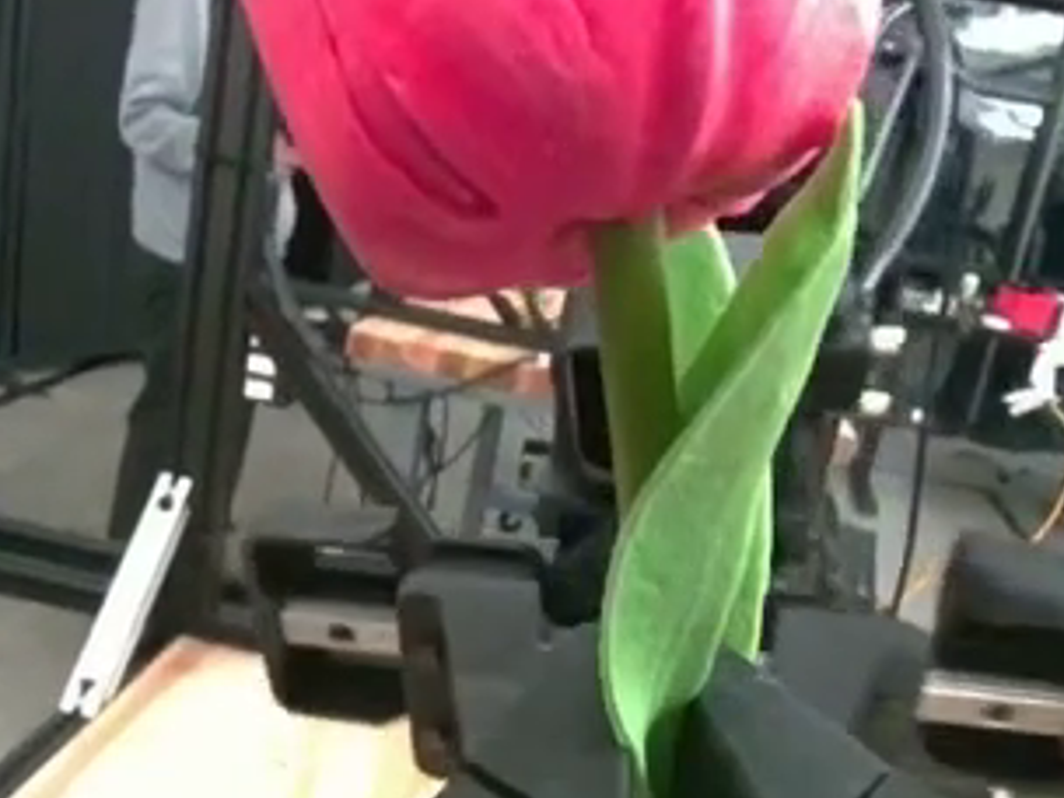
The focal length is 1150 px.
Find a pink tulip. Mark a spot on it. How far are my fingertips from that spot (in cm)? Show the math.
Where the fingertips would meet: pixel (673, 682), depth ≈ 10.9 cm
Pink tulip: pixel (561, 40), depth ≈ 8.2 cm
Forward = object depth − fingertip depth = 8.2 − 10.9 = -2.7 cm
Right of the fingertips ≈ -1.1 cm
Down from the fingertips ≈ -5.1 cm
Distance = √(forward² + right² + down²) = √((-2.7)² + (-1.1)² + (-5.1)²) = 5.9 cm
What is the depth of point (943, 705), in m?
0.229
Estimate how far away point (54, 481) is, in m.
2.941
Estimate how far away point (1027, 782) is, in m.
0.237
